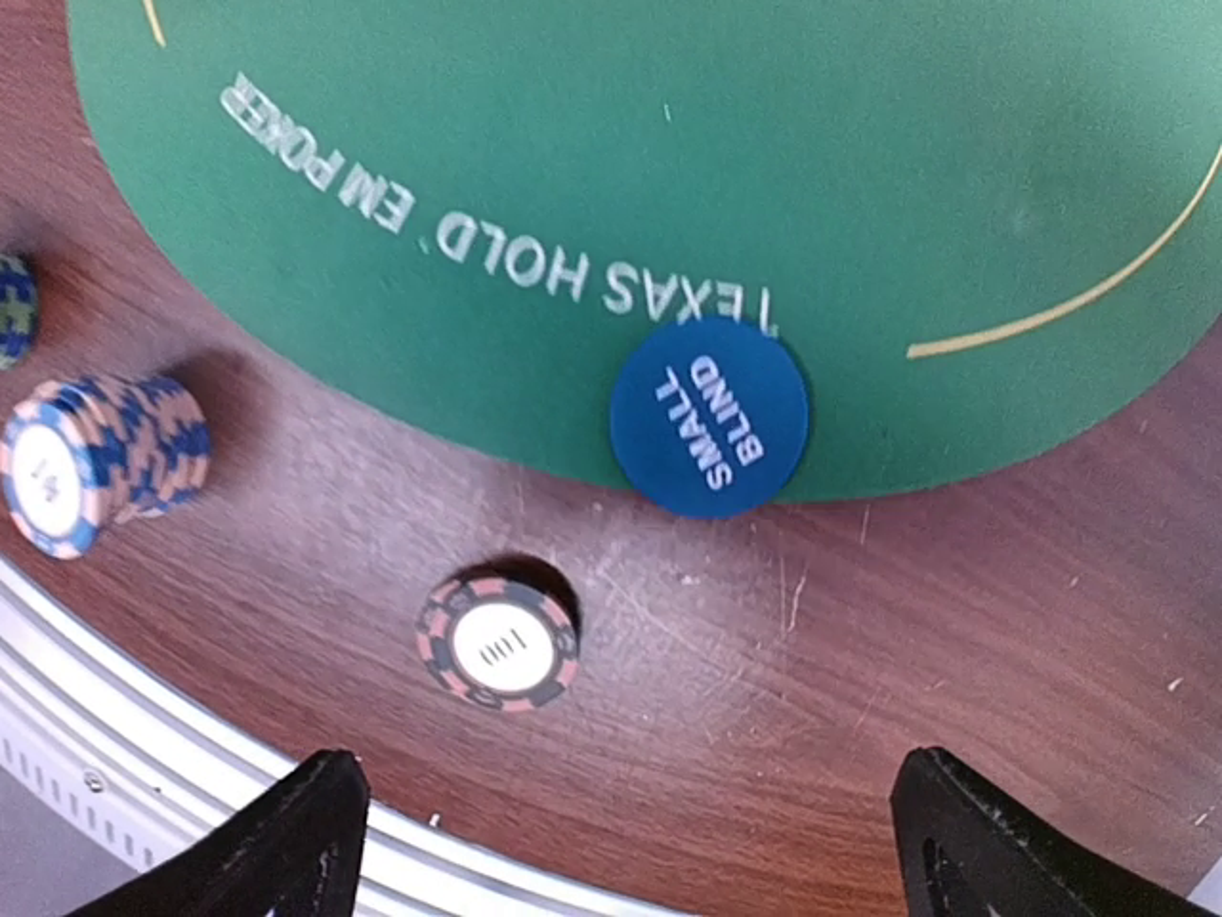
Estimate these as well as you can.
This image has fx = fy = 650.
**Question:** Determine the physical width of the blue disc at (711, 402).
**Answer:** 48 millimetres or so.

